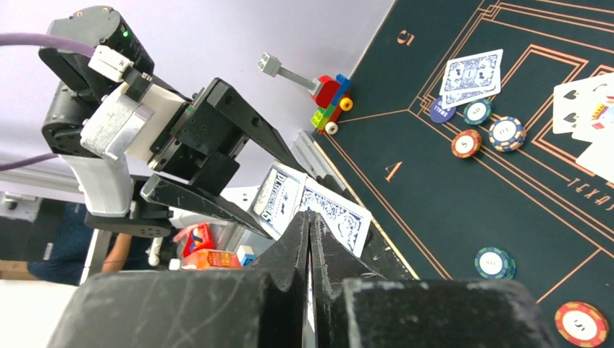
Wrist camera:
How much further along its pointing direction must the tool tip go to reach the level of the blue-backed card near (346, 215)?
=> 42 millimeters
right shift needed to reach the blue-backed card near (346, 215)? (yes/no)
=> yes
